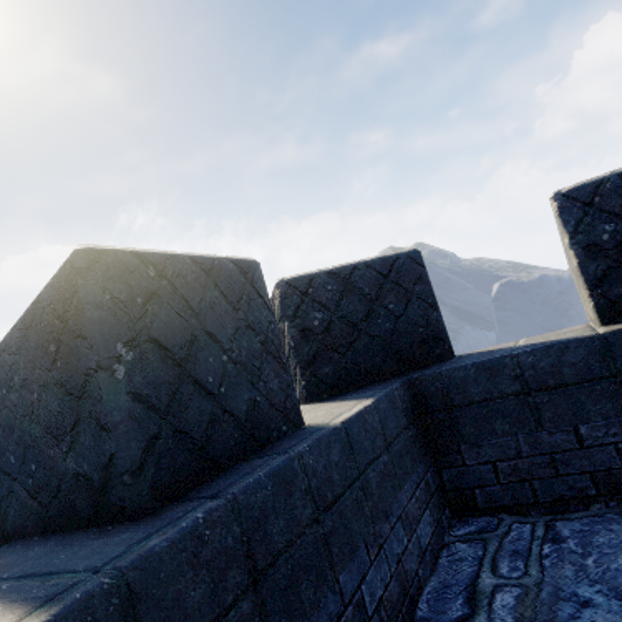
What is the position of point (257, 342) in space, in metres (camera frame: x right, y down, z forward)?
(-0.29, 0.16, 2.78)

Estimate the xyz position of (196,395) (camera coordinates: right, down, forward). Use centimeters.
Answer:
(-49, 35, 220)

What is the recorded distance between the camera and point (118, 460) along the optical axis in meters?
1.80

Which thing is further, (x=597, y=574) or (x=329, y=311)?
(x=329, y=311)

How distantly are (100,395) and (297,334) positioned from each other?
2.39m

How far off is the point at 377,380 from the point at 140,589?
10.1 feet

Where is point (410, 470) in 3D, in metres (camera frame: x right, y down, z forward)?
(0.60, 0.99, 3.46)

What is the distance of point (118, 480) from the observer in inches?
70.8

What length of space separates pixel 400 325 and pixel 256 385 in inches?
81.4

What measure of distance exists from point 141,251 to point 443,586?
95.0 inches

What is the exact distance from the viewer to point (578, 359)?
11.8 feet

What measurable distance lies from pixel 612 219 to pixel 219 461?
121 inches

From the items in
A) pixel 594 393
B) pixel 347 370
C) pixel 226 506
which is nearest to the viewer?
pixel 226 506

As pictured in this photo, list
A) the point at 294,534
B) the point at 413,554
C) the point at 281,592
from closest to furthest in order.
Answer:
1. the point at 281,592
2. the point at 294,534
3. the point at 413,554

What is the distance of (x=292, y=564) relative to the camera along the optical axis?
1.99 m

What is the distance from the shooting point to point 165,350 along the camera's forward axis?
6.89ft

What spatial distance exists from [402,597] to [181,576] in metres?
1.68

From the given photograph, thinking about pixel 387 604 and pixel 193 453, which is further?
pixel 387 604

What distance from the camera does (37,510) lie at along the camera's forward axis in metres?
1.96

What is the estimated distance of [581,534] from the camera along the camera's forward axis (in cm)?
326

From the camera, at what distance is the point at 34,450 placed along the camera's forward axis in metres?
1.96

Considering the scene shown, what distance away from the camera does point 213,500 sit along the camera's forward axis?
179 cm

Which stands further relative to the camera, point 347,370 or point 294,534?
point 347,370
